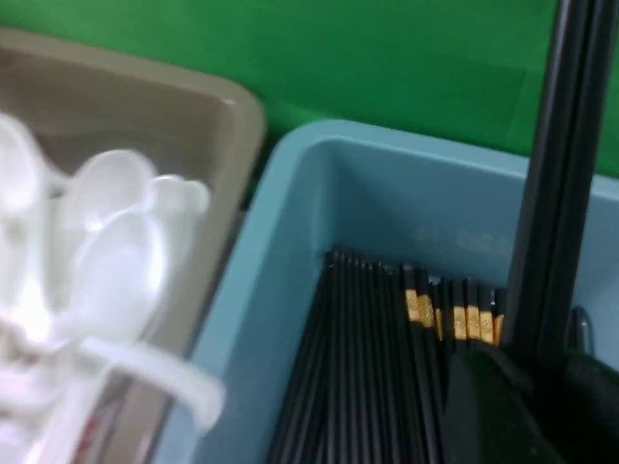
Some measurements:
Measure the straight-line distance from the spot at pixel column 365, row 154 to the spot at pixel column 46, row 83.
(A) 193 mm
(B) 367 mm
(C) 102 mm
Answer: (A)
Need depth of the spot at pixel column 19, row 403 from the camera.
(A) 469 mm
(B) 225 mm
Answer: (B)
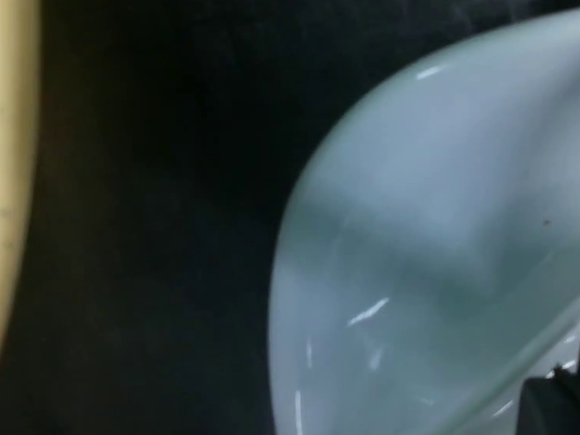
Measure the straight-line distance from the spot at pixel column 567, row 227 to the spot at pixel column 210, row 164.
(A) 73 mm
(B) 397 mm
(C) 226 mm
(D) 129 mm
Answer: (A)
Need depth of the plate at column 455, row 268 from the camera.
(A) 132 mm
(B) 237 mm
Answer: (A)
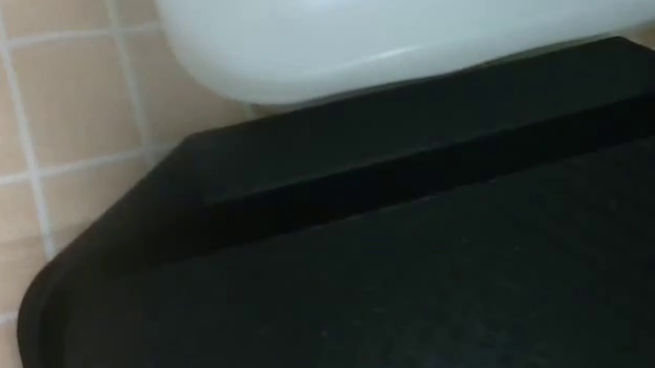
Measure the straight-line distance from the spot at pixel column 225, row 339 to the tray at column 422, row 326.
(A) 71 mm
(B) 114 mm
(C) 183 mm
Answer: (A)
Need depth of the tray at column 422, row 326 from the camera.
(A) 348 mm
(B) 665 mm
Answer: (A)
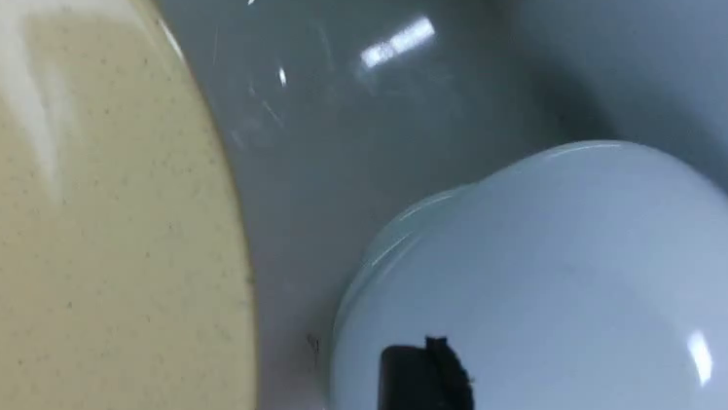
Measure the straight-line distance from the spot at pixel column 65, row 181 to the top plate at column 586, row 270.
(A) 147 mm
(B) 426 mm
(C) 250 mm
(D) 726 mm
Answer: (A)
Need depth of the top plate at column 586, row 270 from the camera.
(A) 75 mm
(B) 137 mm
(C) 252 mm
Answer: (C)
